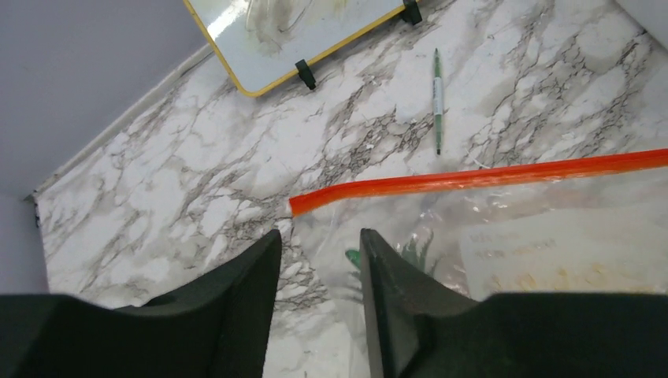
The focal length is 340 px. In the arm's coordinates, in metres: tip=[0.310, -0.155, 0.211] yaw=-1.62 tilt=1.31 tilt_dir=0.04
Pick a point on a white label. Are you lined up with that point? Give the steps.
White label: at (437, 79)
Going straight down, the gripper lands at: (393, 292)
Error right in the image ≈ 0.068 m
Error up in the image ≈ 0.221 m
Image right, in the arm's axes = (cos(yaw), sin(yaw)) = (cos(-1.62), sin(-1.62)) = (-0.049, -0.999)
Image up, in the arm's axes = (-sin(yaw), cos(yaw)) = (0.999, -0.049)
Move = error right * image right + error up * image up = 0.068 * (-0.049, -0.999) + 0.221 * (0.999, -0.049) = (0.217, -0.079) m
Target = tip + move = (0.310, -0.155) + (0.217, -0.079) = (0.527, -0.234) m
Length of the move = sqrt(0.217^2 + (-0.079)^2) = 0.231 m
Lined up (within 0.02 m)? 0.231 >= 0.02, so no
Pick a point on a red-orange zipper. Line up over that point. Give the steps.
Red-orange zipper: at (610, 164)
Going straight down, the gripper lands at: (393, 292)
Error right in the image ≈ 0.200 m
Error up in the image ≈ 0.096 m
Image right, in the arm's axes = (cos(yaw), sin(yaw)) = (cos(-1.62), sin(-1.62)) = (-0.049, -0.999)
Image up, in the arm's axes = (-sin(yaw), cos(yaw)) = (0.999, -0.049)
Move = error right * image right + error up * image up = 0.200 * (-0.049, -0.999) + 0.096 * (0.999, -0.049) = (0.086, -0.205) m
Target = tip + move = (0.310, -0.155) + (0.086, -0.205) = (0.396, -0.360) m
Length of the move = sqrt(0.086^2 + (-0.205)^2) = 0.222 m
Lined up to begin with (within 0.02 m)? 0.222 >= 0.02, so no
